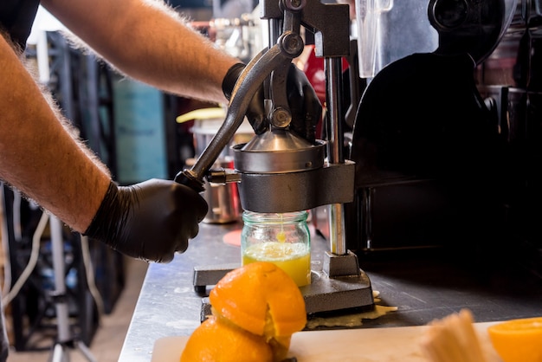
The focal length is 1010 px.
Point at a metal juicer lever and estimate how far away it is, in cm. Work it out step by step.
Pixel: (239, 106)
Edge pixels: (187, 185), (289, 35)
Size in pixels = √((289 − 187)² + (185 − 35)²) = 181 px
Physical size ≈ 21.8 cm
Distance from the camera = focal length × physical size ÷ size in pixels = 1010 × 21.8 ÷ 181 = 121.6 cm
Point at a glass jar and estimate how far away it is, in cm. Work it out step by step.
Pixel: (278, 242)
Edge pixels: (242, 218), (310, 263)
Size in pixels = √((310 − 242)² + (263 − 218)²) = 82 px
Physical size ≈ 10.5 cm
Distance from the camera = focal length × physical size ÷ size in pixels = 1010 × 10.5 ÷ 82 = 129.3 cm
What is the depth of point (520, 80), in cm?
146.3
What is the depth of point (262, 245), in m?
1.31
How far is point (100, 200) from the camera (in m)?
1.24
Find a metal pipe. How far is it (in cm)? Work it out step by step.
Pixel: (335, 149)
Edge pixels: (332, 57), (340, 255)
Size in pixels = √((340 − 332)² + (255 − 57)²) = 198 px
Physical size ≈ 25.0 cm
Distance from the camera = focal length × physical size ÷ size in pixels = 1010 × 25.0 ÷ 198 = 127.5 cm
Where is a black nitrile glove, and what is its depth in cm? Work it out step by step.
Pixel: (148, 219)
Edge pixels: (88, 226), (206, 212)
Size in pixels = √((206 − 88)² + (226 − 212)²) = 119 px
Physical size ≈ 14.5 cm
Distance from the camera = focal length × physical size ÷ size in pixels = 1010 × 14.5 ÷ 119 = 123.1 cm
